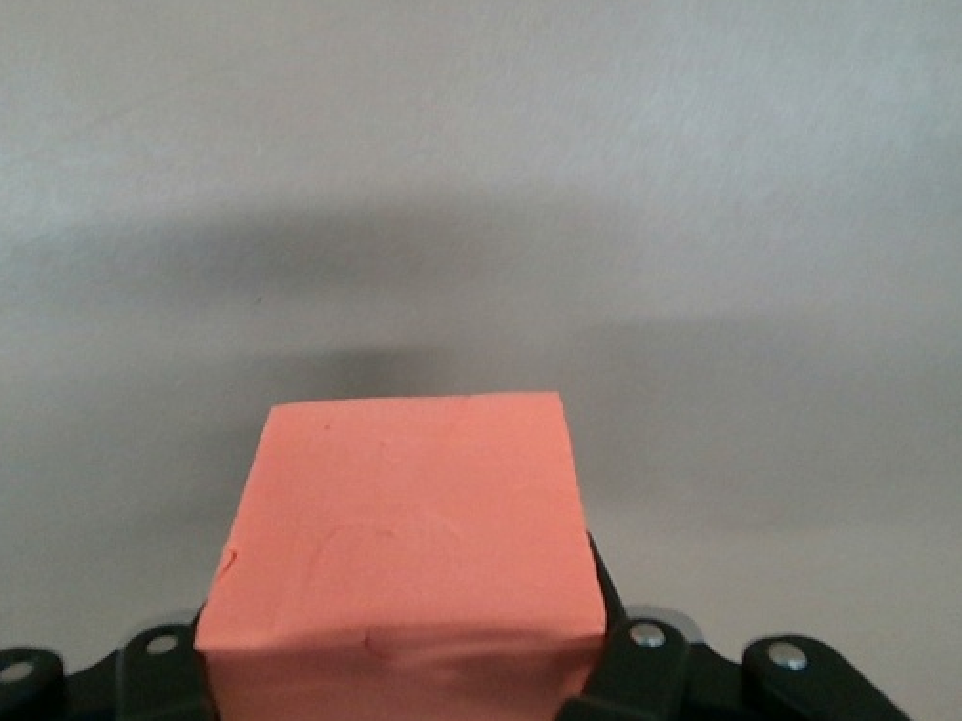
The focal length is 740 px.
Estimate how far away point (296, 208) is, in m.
0.253
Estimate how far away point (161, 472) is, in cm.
27.3
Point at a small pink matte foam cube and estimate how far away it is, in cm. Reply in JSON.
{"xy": [405, 597], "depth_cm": 11.3}
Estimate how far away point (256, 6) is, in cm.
24.2
